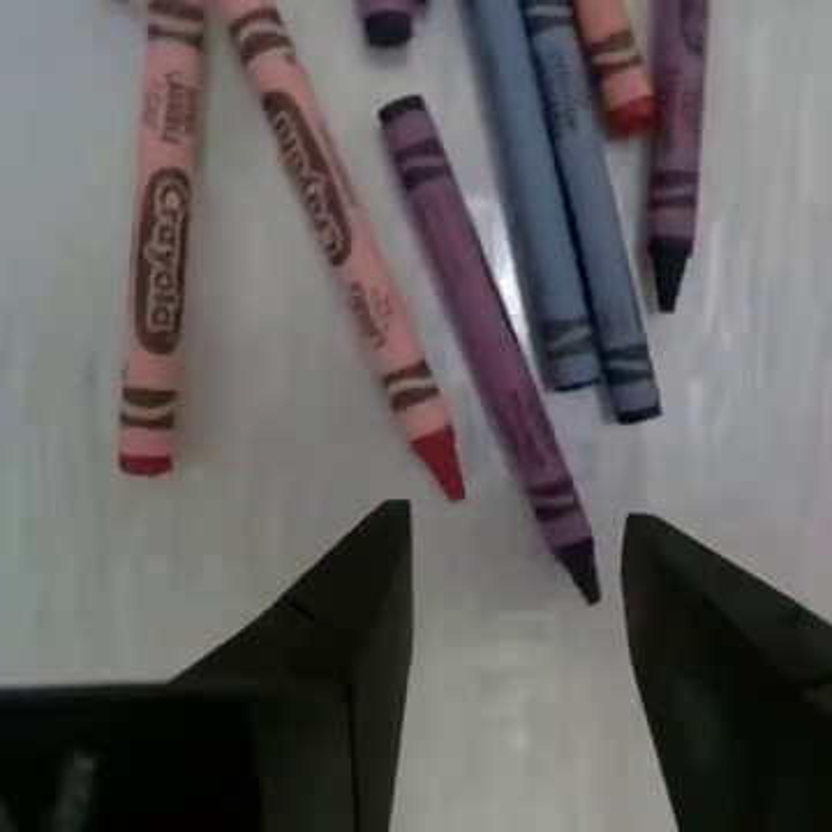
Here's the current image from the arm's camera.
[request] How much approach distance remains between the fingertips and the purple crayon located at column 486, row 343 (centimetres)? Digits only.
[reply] 4.0
